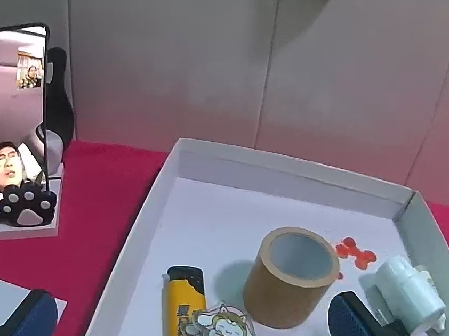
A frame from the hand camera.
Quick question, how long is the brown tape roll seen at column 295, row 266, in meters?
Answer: 0.067
